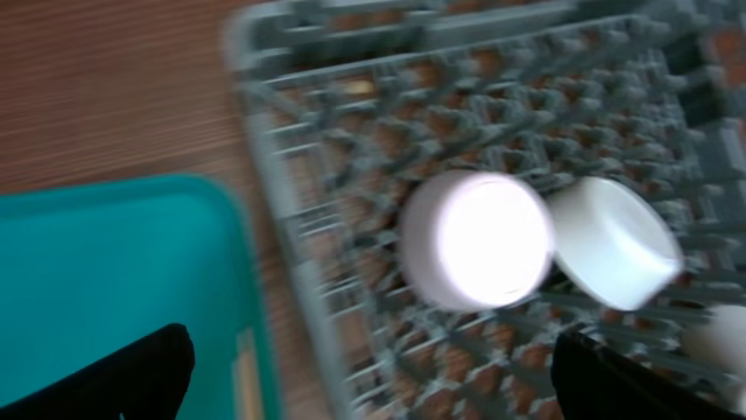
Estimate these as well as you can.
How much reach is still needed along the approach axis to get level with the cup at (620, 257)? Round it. Roughly 0.17 meters.
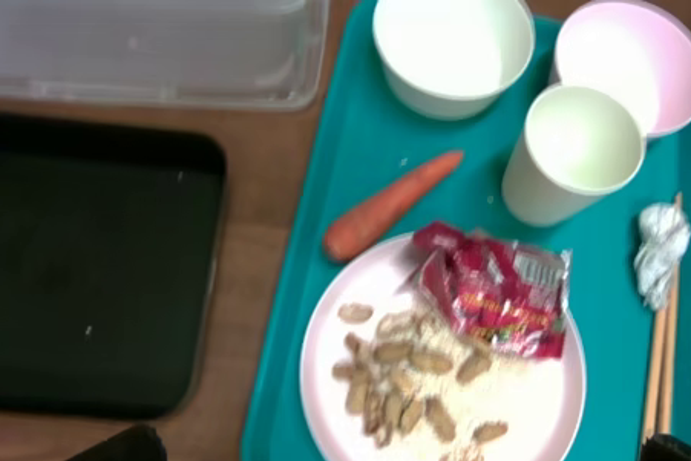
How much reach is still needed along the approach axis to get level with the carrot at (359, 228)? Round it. Roughly 0.24 meters.
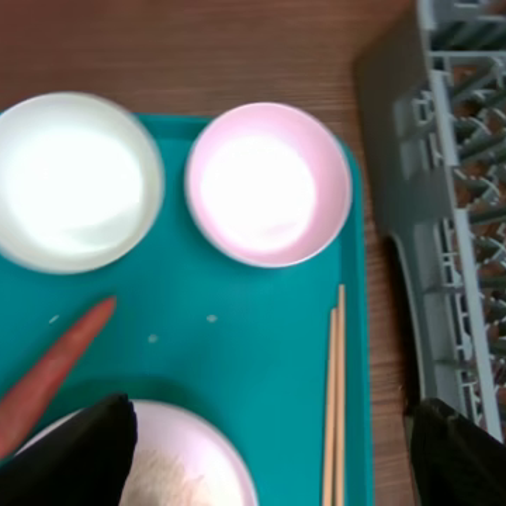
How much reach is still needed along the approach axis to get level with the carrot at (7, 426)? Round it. Roughly 0.14 meters.
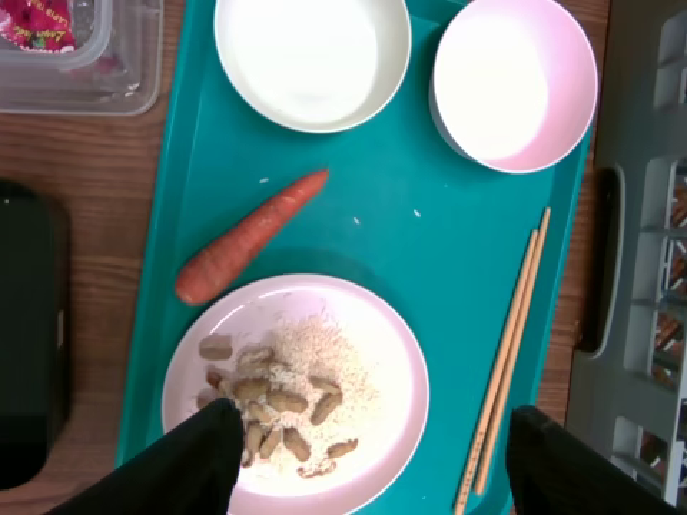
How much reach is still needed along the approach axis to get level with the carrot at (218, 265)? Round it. Roughly 0.20 meters.
